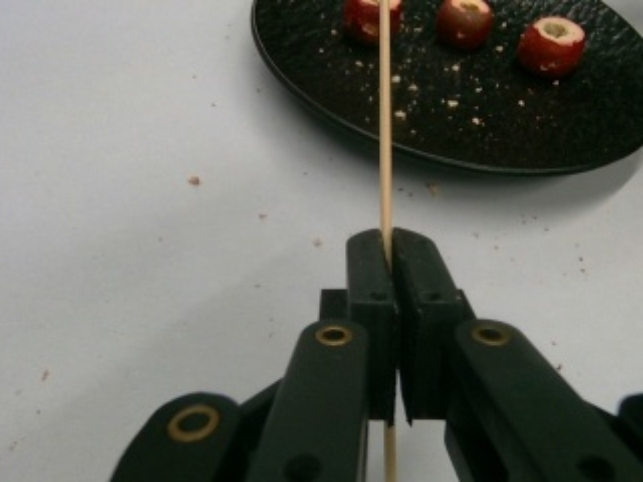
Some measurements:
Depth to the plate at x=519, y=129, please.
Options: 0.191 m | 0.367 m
0.191 m

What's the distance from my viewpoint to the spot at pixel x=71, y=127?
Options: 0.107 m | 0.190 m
0.190 m

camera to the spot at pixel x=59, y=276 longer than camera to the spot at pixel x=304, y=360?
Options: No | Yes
Yes

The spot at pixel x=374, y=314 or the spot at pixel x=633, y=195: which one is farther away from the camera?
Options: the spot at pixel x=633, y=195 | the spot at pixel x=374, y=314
the spot at pixel x=633, y=195

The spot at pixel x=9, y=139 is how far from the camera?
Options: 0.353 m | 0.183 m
0.183 m

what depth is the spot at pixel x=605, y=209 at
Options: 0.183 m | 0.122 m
0.183 m

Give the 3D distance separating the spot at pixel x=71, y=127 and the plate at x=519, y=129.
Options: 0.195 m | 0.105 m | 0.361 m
0.195 m

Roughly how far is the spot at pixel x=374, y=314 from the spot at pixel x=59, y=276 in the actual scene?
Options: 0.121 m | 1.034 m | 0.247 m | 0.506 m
0.121 m

